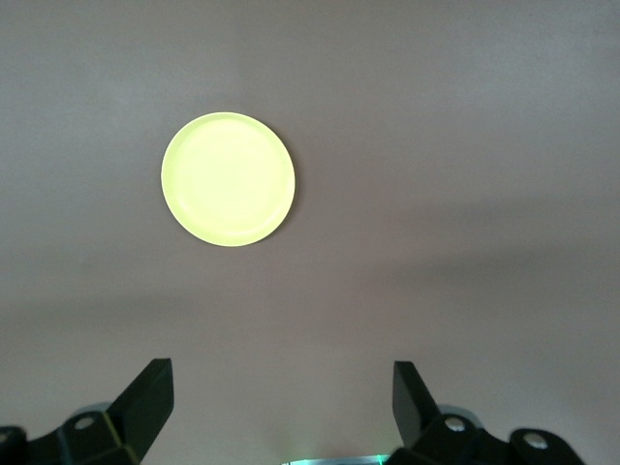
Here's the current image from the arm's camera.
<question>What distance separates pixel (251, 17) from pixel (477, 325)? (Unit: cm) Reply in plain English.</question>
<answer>About 55.0 centimeters.</answer>
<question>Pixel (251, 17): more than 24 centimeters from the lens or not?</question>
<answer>Yep.</answer>
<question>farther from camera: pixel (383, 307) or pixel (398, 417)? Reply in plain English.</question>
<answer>Looks like pixel (383, 307).</answer>
